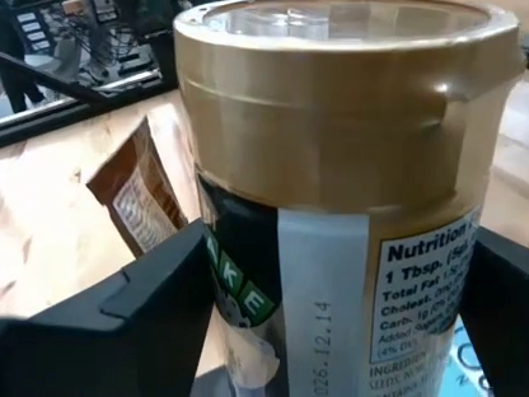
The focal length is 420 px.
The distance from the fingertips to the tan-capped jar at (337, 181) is 2.1 inches.
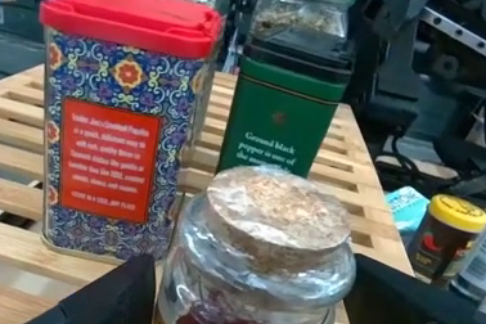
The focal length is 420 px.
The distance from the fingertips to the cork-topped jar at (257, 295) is 1.3 inches.
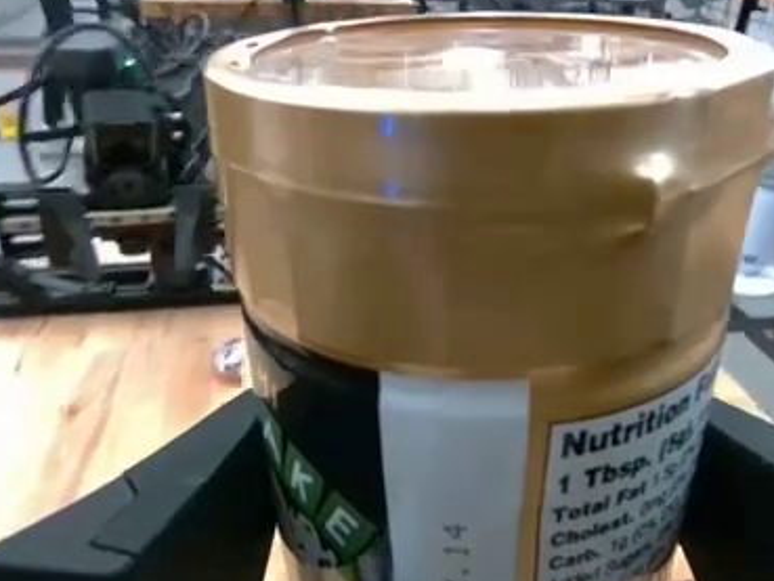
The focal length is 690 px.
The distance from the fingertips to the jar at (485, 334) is 2.0 inches.
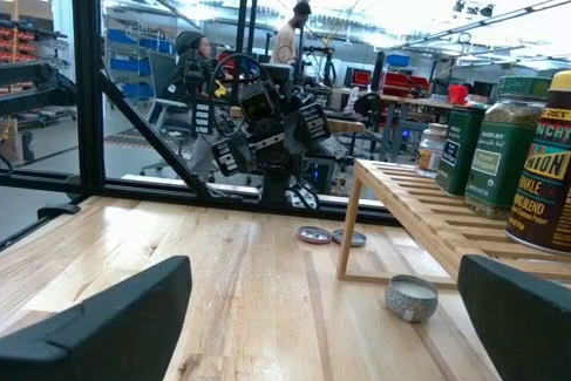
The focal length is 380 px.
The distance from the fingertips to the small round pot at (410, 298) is 14.6 inches.
